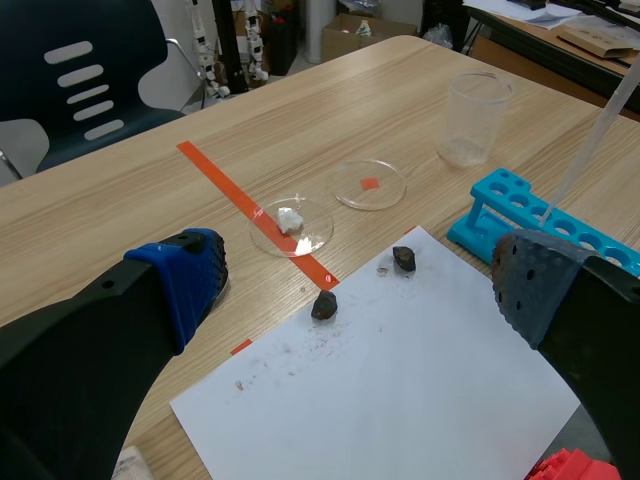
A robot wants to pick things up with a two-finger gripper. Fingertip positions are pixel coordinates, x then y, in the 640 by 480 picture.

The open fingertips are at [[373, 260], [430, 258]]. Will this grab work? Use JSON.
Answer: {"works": true}

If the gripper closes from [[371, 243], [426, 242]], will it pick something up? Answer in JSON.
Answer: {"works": false, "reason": "misses"}

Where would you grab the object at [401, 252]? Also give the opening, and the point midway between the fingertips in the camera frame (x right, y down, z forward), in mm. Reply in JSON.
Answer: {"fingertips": [[380, 256], [424, 267]], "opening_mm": 45, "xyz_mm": [80, 15, 398]}

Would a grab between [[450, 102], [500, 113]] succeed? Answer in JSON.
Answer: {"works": false, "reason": "too_narrow"}

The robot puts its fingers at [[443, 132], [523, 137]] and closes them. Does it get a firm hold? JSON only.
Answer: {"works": false, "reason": "misses"}

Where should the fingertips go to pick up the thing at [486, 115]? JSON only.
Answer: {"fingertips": [[438, 100], [513, 115]]}

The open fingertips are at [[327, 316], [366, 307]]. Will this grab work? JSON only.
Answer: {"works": false, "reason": "finger_hits_object"}

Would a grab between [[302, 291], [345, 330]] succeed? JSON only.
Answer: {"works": true}

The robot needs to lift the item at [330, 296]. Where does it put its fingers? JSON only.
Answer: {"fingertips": [[307, 300], [344, 320]]}

